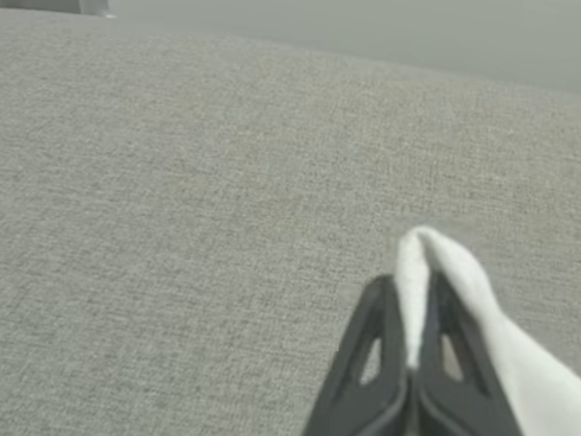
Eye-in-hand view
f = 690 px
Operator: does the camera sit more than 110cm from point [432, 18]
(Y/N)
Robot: N.
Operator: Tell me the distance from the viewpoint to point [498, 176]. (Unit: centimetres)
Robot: Around 28.0cm.
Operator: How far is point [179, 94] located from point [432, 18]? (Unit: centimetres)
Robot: Around 34.9cm.
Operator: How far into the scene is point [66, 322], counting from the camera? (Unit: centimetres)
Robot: Around 21.3cm.
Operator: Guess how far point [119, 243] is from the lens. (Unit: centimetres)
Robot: Around 24.2cm.
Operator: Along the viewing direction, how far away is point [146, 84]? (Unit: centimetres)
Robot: Around 33.7cm.
